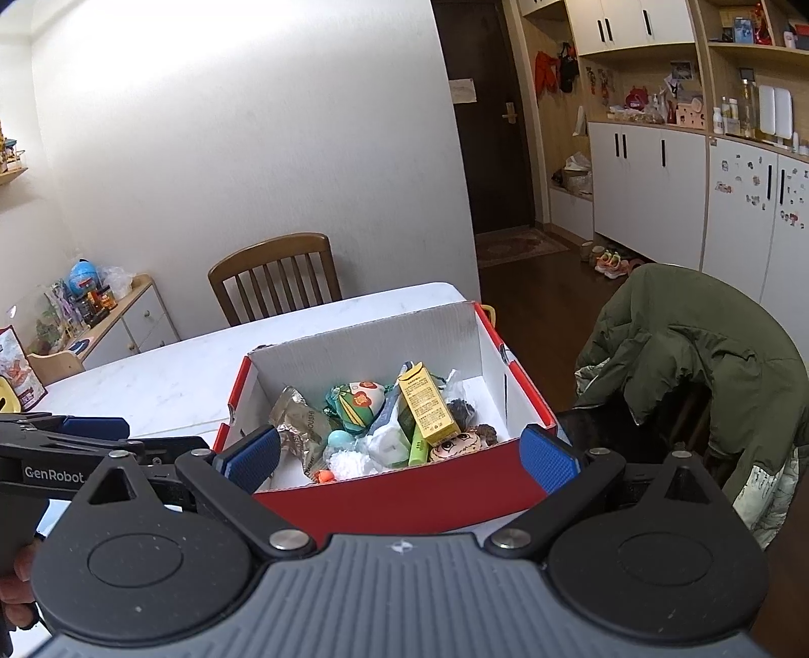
Please determine how far apart the red-edged white box @ (484,485) and the yellow carton @ (434,419) are. A rough figure will do. Answer: roughly 88 mm
Can I get the width of the yellow carton @ (434,419)? A rough figure will do. Answer: roughly 31 mm
Depth estimate for the red-edged white box @ (484,485), please. A rough figure will do. Answer: roughly 268 mm
Camera distance of the yellow carton @ (434,419)? A rough figure will do. Answer: roughly 341 mm
